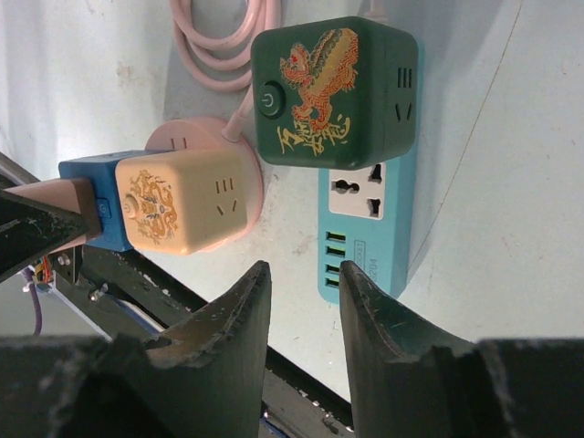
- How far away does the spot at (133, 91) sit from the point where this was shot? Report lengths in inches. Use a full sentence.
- Looking through the camera, the spot at (133, 91) is about 13.4 in away.
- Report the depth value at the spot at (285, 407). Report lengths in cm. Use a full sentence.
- Seen from the camera, the spot at (285, 407) lies at a depth of 34.5 cm.
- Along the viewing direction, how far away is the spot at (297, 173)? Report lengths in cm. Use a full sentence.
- In this image, the depth of the spot at (297, 173) is roughly 27.5 cm.
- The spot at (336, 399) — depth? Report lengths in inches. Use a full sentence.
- The camera is separated from the spot at (336, 399) by 12.6 in.
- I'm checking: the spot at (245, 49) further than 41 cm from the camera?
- No
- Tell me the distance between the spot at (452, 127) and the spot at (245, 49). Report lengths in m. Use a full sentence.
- As the crow flies, the spot at (452, 127) to the spot at (245, 49) is 0.144 m.
